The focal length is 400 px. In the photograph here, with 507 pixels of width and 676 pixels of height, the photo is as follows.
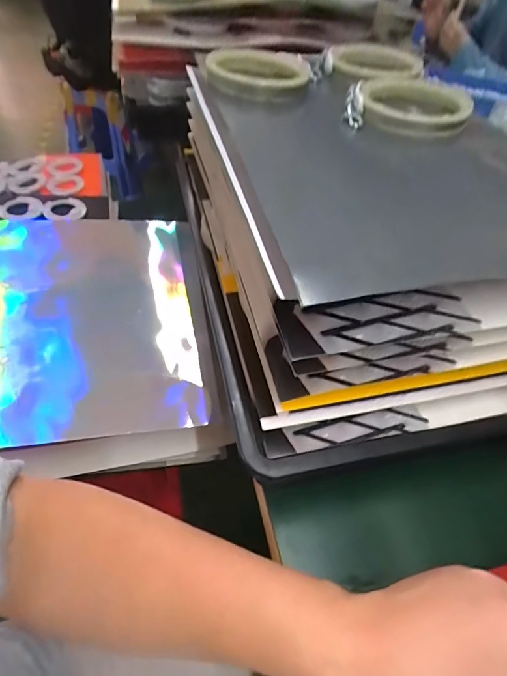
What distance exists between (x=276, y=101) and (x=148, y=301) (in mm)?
287

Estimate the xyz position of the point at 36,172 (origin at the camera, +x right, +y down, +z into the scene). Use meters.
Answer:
(-0.788, -0.603, 1.449)

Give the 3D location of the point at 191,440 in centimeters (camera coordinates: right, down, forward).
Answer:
(-7.6, 12.5, 48.4)

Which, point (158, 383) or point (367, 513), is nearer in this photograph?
point (367, 513)

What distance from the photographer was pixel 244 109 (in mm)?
429

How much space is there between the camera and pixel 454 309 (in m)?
0.32

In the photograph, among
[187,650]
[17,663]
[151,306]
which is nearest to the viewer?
[187,650]

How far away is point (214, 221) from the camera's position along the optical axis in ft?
1.55

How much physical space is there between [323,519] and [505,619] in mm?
206

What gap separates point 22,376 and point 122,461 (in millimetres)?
150

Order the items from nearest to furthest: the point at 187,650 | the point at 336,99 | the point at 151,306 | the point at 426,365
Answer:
the point at 187,650, the point at 426,365, the point at 336,99, the point at 151,306

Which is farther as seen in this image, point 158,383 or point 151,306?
point 151,306

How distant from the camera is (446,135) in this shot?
0.42 m

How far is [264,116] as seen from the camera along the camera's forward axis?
43.9 centimetres

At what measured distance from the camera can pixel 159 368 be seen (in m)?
0.49

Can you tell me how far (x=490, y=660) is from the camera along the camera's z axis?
0.19m

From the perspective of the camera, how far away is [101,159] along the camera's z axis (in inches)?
66.84

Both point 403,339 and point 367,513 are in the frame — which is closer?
point 403,339

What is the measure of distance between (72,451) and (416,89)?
22.93 inches

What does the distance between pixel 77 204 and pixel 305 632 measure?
1.39 m

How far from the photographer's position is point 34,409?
1.389 ft

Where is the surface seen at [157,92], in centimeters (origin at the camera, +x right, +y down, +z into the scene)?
(-18.1, -46.3, 75.1)

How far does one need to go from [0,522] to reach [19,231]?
47.9 centimetres
